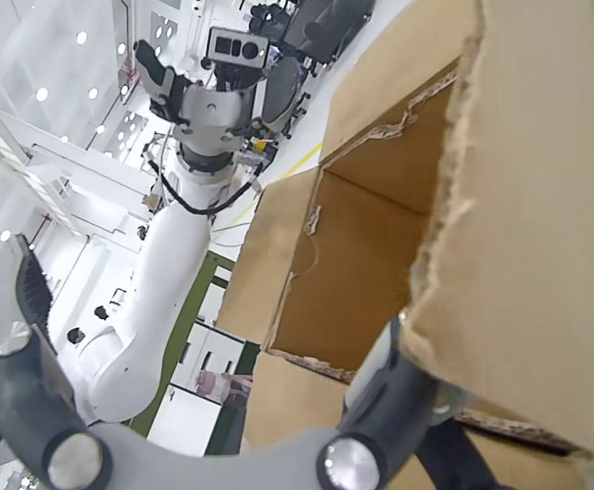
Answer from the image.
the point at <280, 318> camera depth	15.9 inches
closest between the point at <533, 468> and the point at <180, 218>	The point at <533, 468>
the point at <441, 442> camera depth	3.6 inches
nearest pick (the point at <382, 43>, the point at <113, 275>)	The point at <382, 43>
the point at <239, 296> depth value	20.2 inches
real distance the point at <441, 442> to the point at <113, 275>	298.3 inches
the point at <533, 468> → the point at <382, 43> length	14.9 inches
